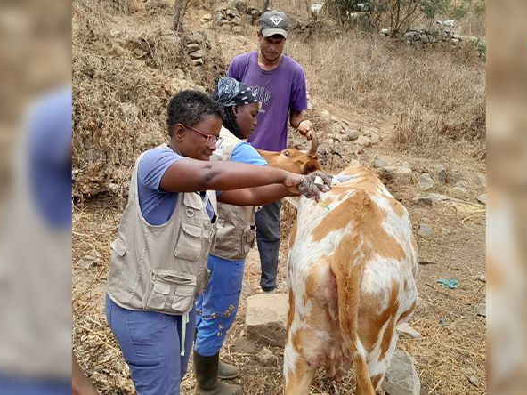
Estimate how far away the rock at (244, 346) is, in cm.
436.7
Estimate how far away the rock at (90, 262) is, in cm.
509.0
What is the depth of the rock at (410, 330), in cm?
478.9
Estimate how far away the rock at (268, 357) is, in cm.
418.4
